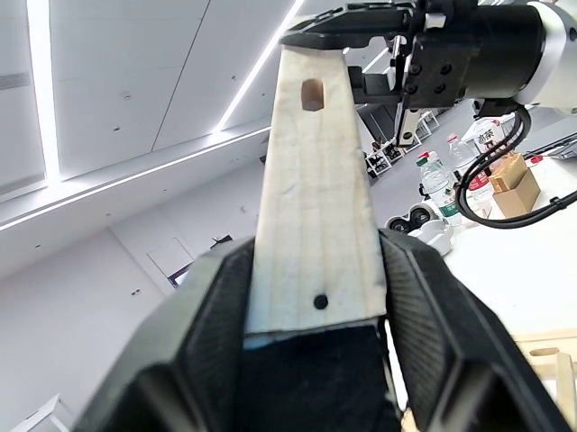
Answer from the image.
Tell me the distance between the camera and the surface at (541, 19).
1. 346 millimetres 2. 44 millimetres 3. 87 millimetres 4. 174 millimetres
4
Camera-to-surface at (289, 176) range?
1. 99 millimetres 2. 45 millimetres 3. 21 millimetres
1
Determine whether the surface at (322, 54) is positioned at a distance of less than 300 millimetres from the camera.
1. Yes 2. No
1
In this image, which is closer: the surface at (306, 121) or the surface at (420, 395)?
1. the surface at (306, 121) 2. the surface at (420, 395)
2
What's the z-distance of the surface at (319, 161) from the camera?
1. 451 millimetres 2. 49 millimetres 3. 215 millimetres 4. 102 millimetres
4
